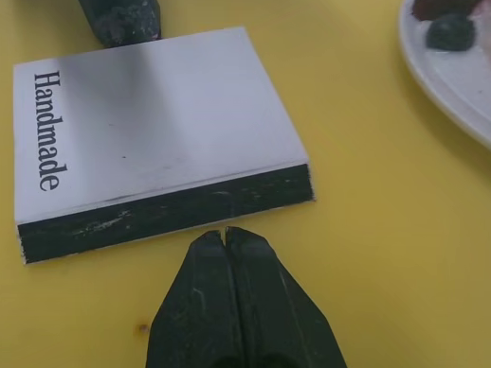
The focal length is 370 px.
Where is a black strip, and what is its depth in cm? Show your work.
Location: (101, 227)
Endpoints: (22, 244), (310, 183)
Apparent size = sqrt((310 - 22)**2 + (244 - 183)**2) = 294 px
Actual size ~ 8.3 cm
Depth = focal length * actual size / apparent size = 370 * 8.3 / 294 = 10.4 cm
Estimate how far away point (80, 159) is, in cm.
10.8
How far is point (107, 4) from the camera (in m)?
0.131
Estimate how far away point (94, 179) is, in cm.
10.5
